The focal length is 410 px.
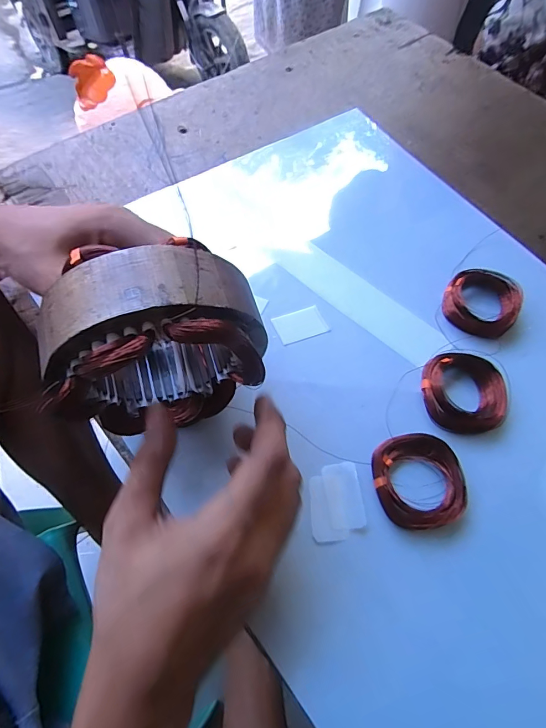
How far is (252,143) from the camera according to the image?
0.449m

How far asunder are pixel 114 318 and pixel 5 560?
344 mm

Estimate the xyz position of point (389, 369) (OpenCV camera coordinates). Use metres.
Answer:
(0.094, 0.005, 0.328)

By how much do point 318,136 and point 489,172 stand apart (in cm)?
19.6

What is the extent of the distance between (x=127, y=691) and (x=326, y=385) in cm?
21.8

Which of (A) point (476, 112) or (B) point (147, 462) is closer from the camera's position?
(B) point (147, 462)

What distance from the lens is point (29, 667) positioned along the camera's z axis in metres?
0.362

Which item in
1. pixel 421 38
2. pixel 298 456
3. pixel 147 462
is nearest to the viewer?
pixel 147 462

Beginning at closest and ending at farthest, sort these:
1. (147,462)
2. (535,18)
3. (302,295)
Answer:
(147,462) → (302,295) → (535,18)

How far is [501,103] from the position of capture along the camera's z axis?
1.687ft

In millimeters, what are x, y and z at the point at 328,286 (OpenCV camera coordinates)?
(51, -71, 369)

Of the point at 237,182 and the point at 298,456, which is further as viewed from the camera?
the point at 237,182

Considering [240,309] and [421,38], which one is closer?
[240,309]

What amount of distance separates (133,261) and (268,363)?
0.161 meters

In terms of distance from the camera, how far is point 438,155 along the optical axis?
0.460 m

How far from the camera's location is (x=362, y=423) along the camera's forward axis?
1.001 feet

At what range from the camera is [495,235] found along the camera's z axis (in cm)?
40.3

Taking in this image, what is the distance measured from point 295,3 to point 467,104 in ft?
1.859

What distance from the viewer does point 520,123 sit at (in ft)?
1.632

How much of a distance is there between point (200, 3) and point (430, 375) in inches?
92.31

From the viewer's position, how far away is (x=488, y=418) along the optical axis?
303 millimetres

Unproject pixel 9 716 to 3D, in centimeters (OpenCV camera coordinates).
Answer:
(-21.9, 29.1, 33.6)

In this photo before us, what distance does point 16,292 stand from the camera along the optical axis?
0.347 meters
